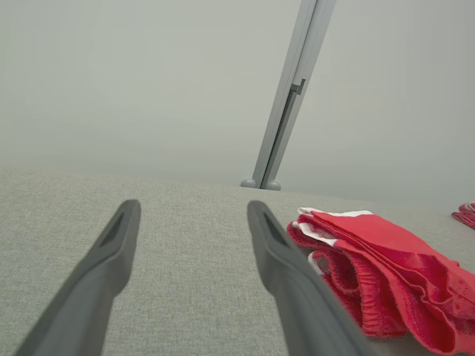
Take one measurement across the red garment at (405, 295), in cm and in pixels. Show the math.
Real size ≈ 8.1 cm
Edge pixels: (380, 336), (435, 250)
Size in the image = √((435 - 380)² + (336 - 250)²) = 102 px
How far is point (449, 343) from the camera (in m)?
0.18
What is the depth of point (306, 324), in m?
0.06
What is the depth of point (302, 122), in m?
0.68
